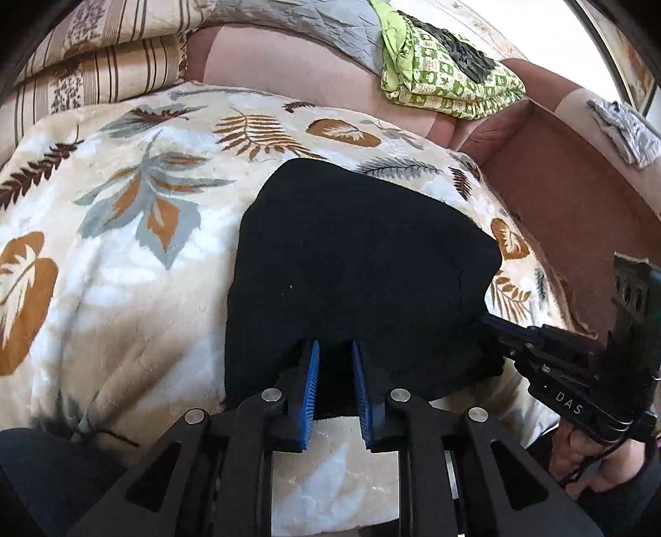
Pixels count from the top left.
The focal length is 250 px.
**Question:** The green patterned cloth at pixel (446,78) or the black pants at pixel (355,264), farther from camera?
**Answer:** the green patterned cloth

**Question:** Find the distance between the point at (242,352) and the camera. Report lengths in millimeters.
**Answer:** 112 mm

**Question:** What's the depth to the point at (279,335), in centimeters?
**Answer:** 11.4 cm

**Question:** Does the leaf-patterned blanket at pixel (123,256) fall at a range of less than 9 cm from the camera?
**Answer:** no

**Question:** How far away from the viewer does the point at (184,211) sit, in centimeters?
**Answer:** 17.1 cm

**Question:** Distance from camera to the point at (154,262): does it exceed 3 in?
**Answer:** yes

